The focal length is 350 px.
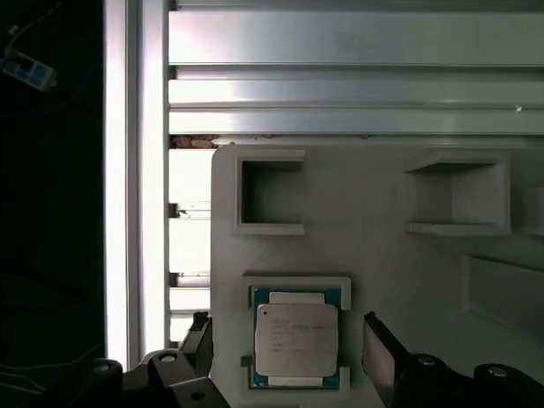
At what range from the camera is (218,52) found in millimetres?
201

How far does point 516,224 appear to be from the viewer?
19.6 cm

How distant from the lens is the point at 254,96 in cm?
20.2

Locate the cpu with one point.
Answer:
(297, 339)

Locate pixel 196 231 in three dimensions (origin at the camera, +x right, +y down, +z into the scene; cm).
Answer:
(-4.4, 1.6, 20.0)

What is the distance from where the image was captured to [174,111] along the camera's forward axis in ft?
0.660

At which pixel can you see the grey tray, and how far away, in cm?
(382, 256), 19.4 cm

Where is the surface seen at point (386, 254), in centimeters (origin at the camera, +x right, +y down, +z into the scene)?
(6.4, 2.8, 19.4)

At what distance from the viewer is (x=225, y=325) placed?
191mm

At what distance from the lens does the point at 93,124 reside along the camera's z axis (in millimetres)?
1008

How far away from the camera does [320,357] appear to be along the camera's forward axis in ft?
0.586

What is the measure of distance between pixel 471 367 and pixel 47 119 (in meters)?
1.166

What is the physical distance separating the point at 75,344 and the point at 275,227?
1107 mm

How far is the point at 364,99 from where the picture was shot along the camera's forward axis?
0.202 metres

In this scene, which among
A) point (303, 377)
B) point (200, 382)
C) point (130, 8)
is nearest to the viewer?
point (200, 382)

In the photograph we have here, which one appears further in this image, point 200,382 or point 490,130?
point 490,130

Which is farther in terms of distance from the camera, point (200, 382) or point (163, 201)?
point (163, 201)

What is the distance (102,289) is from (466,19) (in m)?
1.069

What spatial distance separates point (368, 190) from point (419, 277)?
5.7cm
